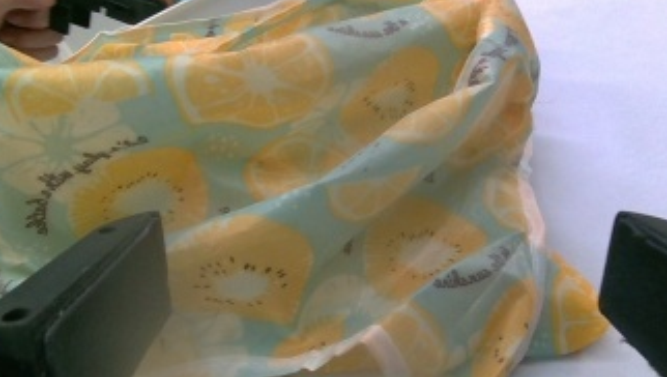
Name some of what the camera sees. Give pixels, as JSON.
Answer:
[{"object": "crumpled fruit-print bag", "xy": [299, 135]}]

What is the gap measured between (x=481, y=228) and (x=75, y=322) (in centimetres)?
14.2

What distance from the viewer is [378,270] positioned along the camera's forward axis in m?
0.161

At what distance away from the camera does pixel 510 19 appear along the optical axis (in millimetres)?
168

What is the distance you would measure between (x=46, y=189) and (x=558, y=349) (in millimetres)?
180

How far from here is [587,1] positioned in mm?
363

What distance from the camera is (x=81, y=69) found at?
4.72 inches

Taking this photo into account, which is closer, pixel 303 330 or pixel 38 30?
pixel 303 330

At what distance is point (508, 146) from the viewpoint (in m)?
0.188

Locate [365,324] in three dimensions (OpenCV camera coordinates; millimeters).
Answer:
(11, 45, 148)

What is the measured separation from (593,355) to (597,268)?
0.133ft

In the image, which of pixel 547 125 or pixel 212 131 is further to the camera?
pixel 547 125

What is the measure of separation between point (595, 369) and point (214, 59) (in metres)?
0.167

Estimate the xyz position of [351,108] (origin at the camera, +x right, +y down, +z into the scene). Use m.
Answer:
(0.006, -0.027, 0.152)

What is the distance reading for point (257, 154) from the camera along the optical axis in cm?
14.3

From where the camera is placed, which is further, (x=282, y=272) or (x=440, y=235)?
(x=440, y=235)

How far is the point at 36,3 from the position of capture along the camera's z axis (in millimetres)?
348

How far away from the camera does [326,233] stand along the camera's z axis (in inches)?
5.40
